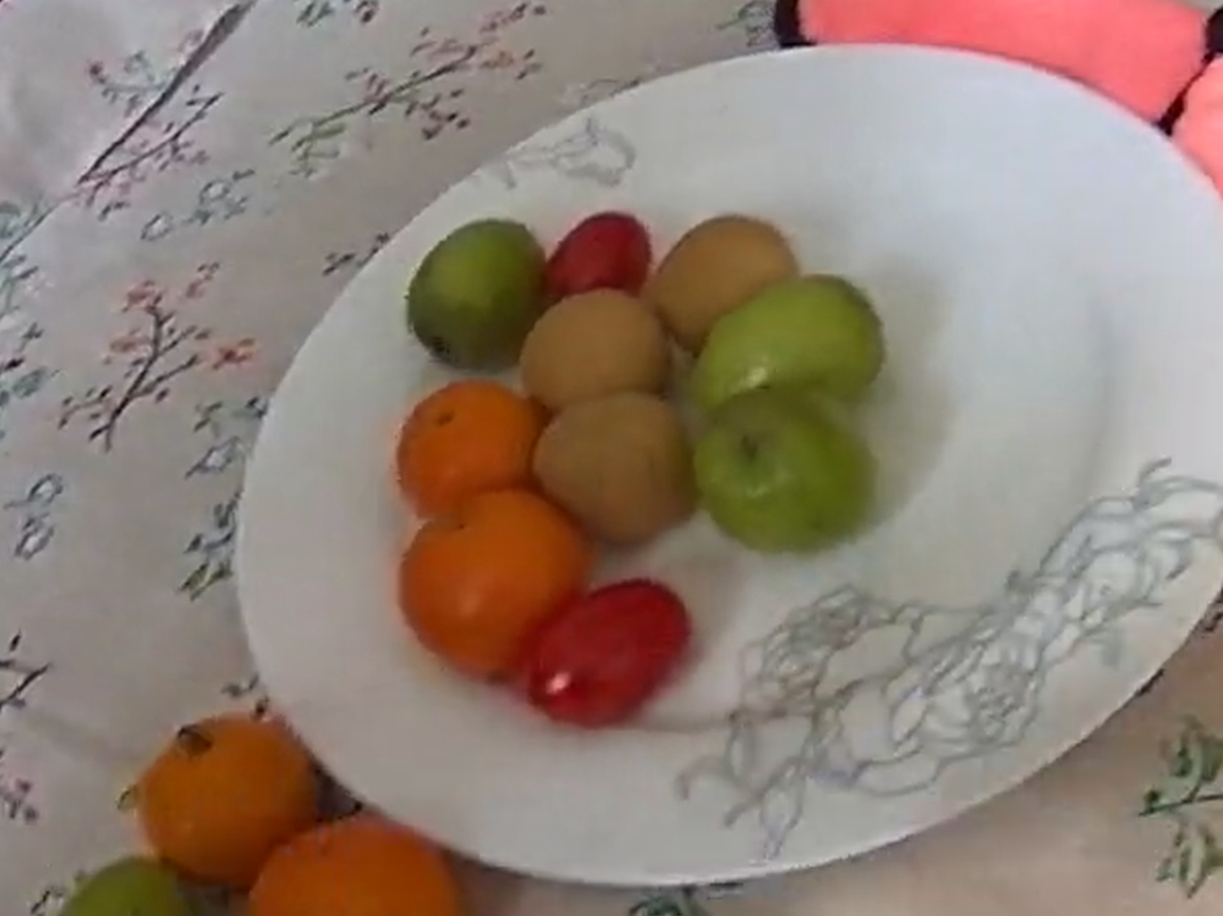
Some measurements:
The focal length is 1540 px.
Input: Wider than 10 millimeters? I mean the green fruit at (x=783, y=470). Yes or no?
Output: yes
Input: Work out how far the brown fruit at (x=612, y=460) is from the camera's viewpoint.
Output: ~269 millimeters
Input: need distance the white plate at (x=1069, y=423) to the green fruit at (x=783, y=470)
Output: ~55 millimeters
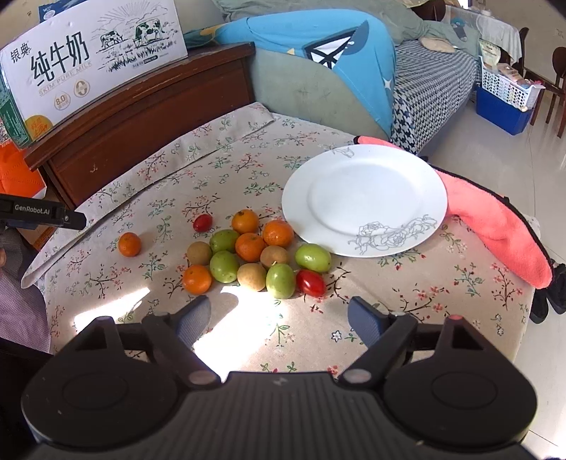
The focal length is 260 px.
Input: Work out how far the cherry tomato at (x=311, y=283) is from the camera's viewpoint.
Output: ~237 millimeters
Input: need distance the milk carton box at (x=144, y=40) to the cherry tomato at (x=311, y=283)
Output: ~510 millimeters
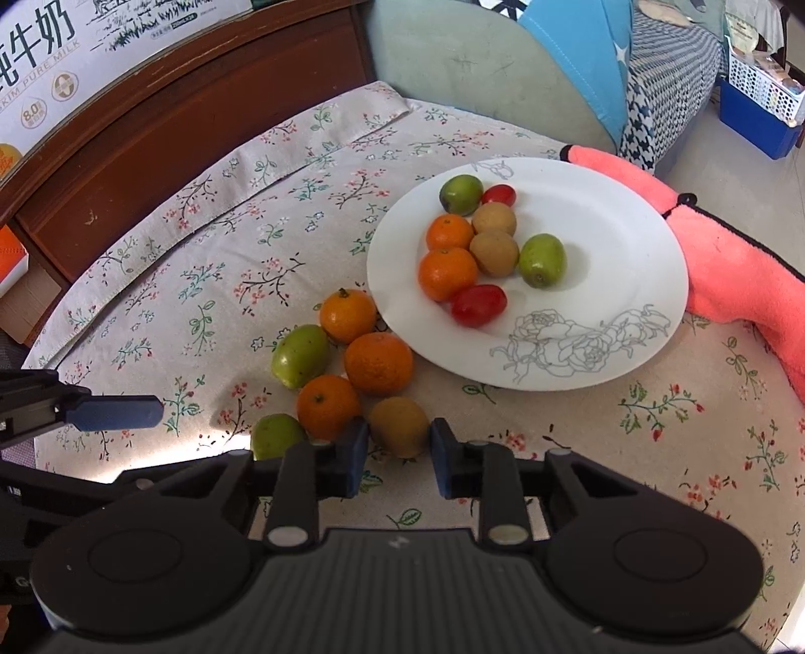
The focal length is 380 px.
Input: Work out how far the headboard is from the camera's viewpoint.
Output: ~270 millimeters
Input: need distance the white plate at (x=619, y=303) to the orange at (x=378, y=364)
Output: ~140 millimeters
